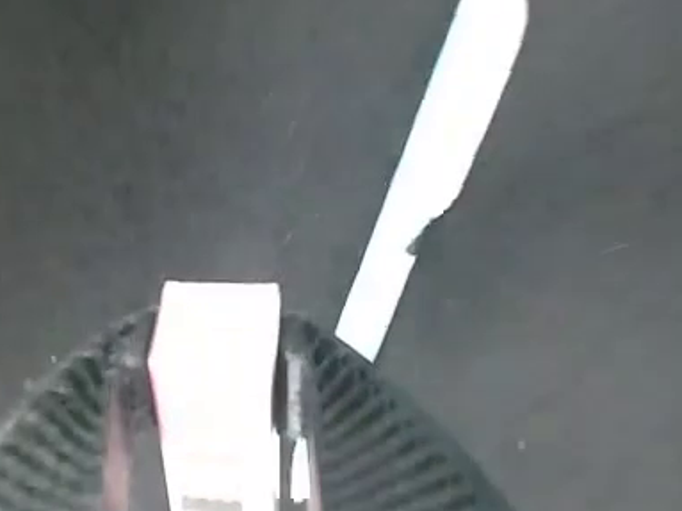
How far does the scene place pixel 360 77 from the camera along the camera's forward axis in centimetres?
18.6

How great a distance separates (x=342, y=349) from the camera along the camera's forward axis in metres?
0.12

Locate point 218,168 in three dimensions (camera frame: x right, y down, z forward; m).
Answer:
(-0.030, -0.021, 0.193)

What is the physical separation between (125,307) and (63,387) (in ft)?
0.32

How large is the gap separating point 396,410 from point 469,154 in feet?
0.32

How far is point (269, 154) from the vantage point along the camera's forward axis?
19.2 cm

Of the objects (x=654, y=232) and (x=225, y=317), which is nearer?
(x=225, y=317)

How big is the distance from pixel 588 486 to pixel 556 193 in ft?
0.29

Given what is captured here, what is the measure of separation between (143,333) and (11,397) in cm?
10.9

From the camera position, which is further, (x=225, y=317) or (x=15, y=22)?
(x=15, y=22)

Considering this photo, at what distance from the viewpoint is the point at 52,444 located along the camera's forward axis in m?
0.10

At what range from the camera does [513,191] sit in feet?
0.65

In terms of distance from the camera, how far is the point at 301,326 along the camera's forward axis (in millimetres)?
132

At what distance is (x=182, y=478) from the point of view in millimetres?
133

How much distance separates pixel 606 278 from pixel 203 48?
0.378ft

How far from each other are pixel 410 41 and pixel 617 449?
0.13 meters

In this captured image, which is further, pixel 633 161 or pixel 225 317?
pixel 633 161

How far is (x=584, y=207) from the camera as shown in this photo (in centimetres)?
20.1

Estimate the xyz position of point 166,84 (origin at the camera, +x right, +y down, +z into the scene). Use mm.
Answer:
(-41, -40, 185)

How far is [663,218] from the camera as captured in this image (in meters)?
0.20

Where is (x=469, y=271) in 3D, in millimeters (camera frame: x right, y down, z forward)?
(32, 4, 205)
